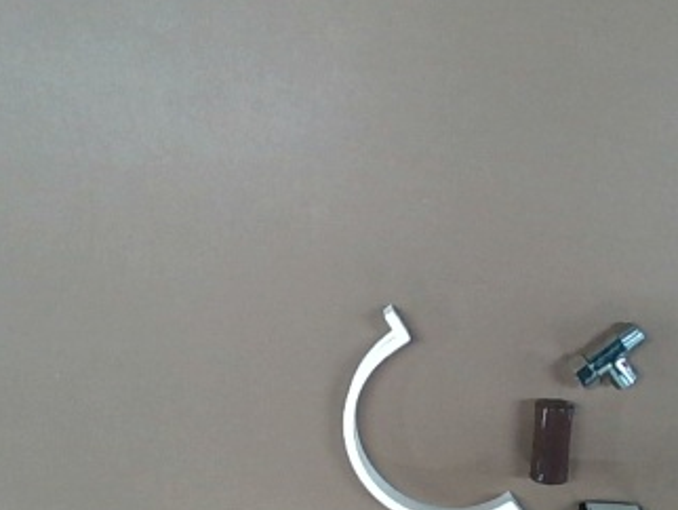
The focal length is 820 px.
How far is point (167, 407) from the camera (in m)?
0.643
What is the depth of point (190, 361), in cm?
63.5
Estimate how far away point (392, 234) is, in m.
0.611
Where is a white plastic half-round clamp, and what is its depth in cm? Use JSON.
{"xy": [506, 504], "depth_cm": 62.7}
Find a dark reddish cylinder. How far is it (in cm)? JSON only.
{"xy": [552, 416], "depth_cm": 60.9}
